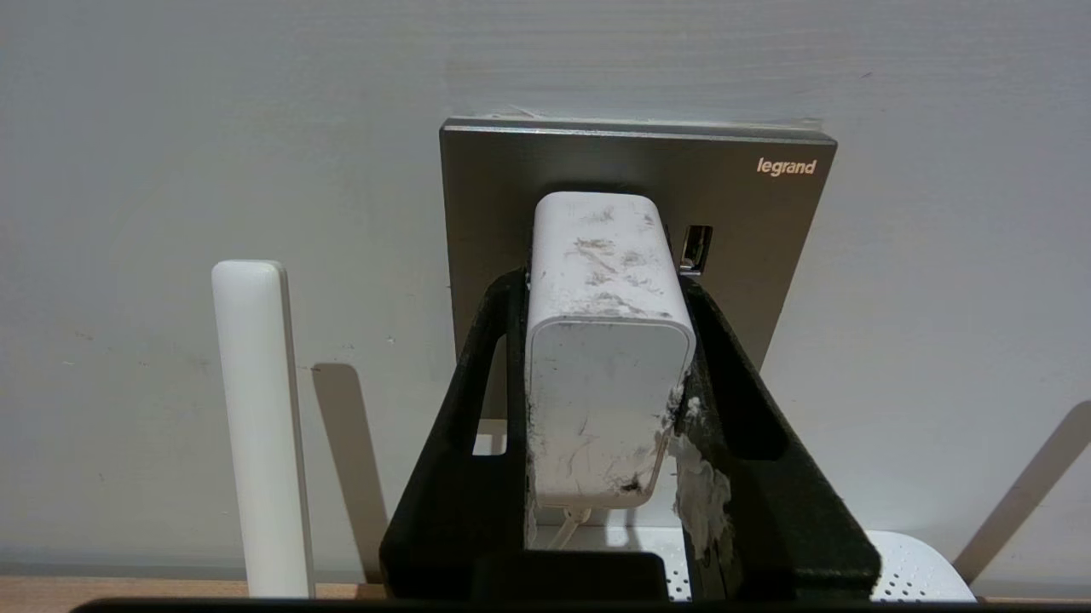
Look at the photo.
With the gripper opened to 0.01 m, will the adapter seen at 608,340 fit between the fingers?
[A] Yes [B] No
[B] No
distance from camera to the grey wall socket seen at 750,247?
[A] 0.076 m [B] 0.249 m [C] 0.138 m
[C] 0.138 m
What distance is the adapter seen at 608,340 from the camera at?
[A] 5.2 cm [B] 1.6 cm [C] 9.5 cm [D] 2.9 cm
[C] 9.5 cm
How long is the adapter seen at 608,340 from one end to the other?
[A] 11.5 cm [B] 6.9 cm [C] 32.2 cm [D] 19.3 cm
[B] 6.9 cm
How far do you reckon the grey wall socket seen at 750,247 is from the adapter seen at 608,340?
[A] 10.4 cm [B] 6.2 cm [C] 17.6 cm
[B] 6.2 cm
